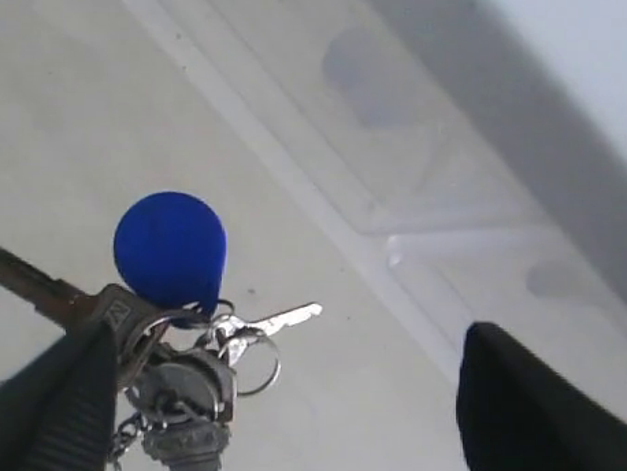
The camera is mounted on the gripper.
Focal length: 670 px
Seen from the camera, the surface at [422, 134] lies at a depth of 0.287m.
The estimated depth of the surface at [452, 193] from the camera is 0.289m.
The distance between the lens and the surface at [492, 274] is 0.290m.
